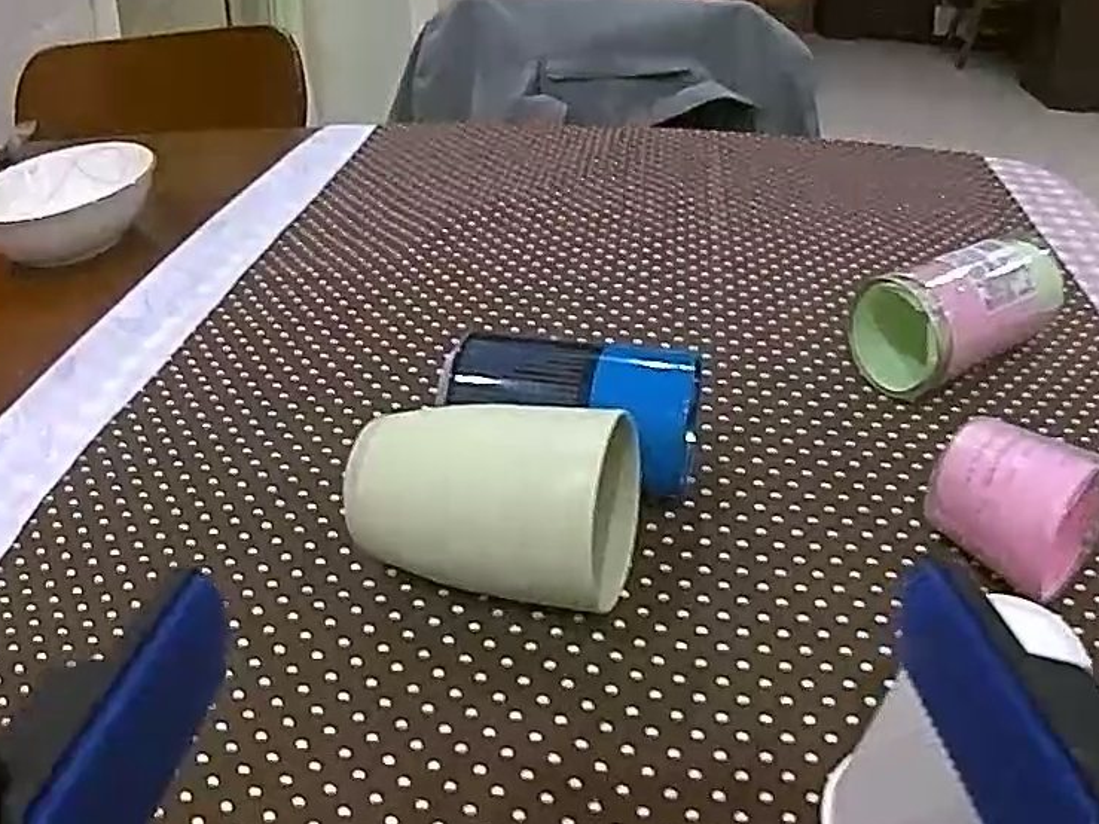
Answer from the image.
> If you packed items into a bag while scanning the picture left to right, would the pink cup at (x=1026, y=500) go in after the blue cup at (x=638, y=380)?
A: no B: yes
B
> If this photo were rotated a quarter turn clockwise, which part would the pink cup at (x=1026, y=500) end up in, top or bottom?
A: top B: bottom
B
